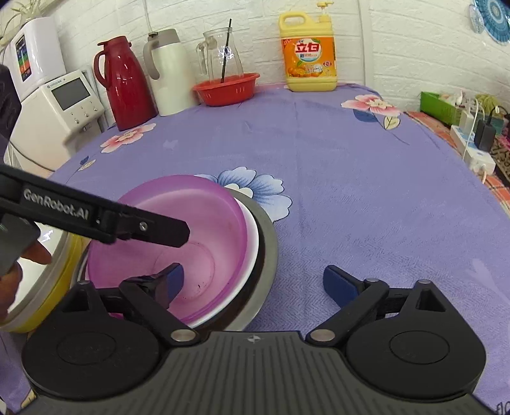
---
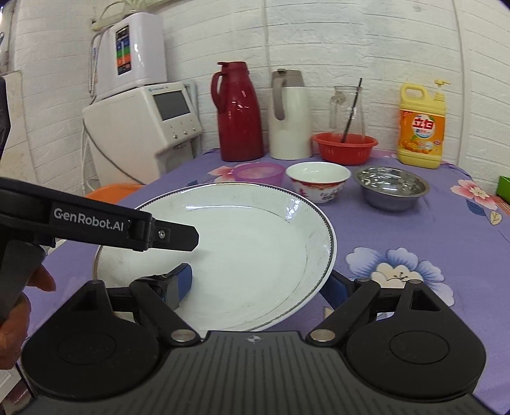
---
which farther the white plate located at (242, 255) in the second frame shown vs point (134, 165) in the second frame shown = point (134, 165) in the second frame shown
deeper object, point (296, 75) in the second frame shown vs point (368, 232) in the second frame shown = point (296, 75) in the second frame shown
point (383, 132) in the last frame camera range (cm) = 65.5
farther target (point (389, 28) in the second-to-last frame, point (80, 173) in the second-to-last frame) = point (389, 28) in the second-to-last frame
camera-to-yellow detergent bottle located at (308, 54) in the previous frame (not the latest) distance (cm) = 51.8
